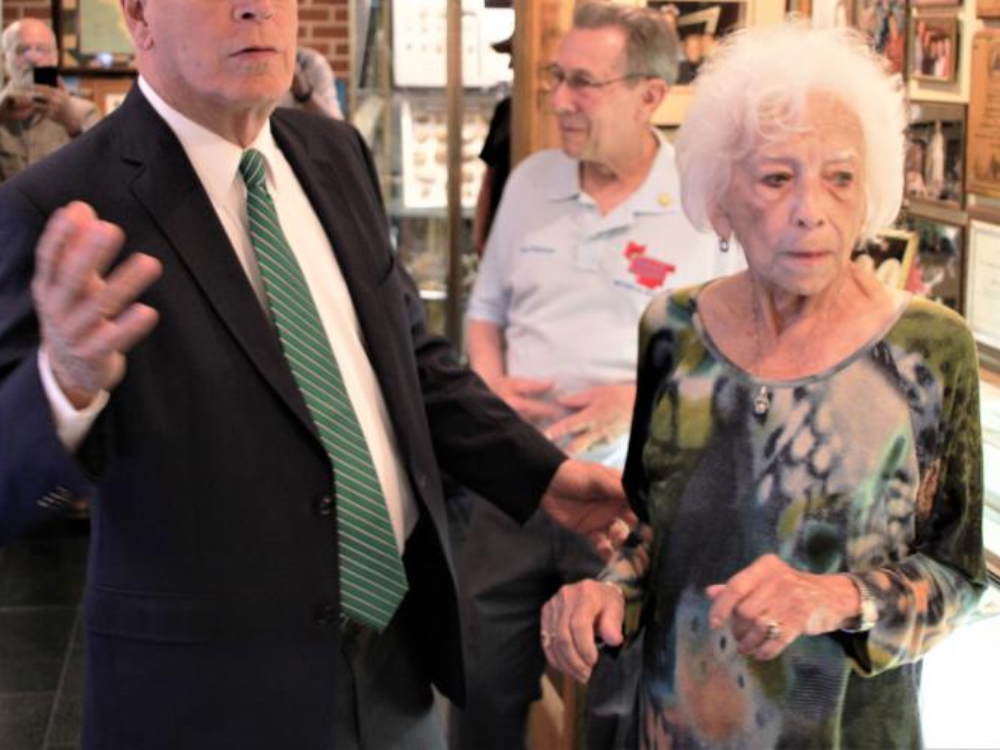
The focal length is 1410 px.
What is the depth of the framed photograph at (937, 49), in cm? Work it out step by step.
Opposite edges: (934, 15), (934, 83)
True size ≈ 18.1 cm
Size in the image = 83 - 15 = 68 px
Depth = focal length · true size / size in the image = 1410 · 18.1 / 68 = 375.3 cm
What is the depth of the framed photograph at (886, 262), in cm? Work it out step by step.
Opposite edges: (854, 259), (918, 259)
True size ≈ 17.5 cm
Size in the image = 918 - 854 = 64 px
Depth = focal length · true size / size in the image = 1410 · 17.5 / 64 = 385.5 cm
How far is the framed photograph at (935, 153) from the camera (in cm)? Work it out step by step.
Opposite edges: (937, 102), (935, 203)
True size ≈ 26.7 cm
Size in the image = √((937 - 935)² + (203 - 102)²) = 101 px
Depth = focal length · true size / size in the image = 1410 · 26.7 / 101 = 372.7 cm
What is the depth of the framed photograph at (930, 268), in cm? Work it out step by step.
Opposite edges: (906, 212), (960, 312)
True size ≈ 29.9 cm
Size in the image = √((960 - 906)² + (312 - 212)²) = 114 px
Depth = focal length · true size / size in the image = 1410 · 29.9 / 114 = 369.8 cm
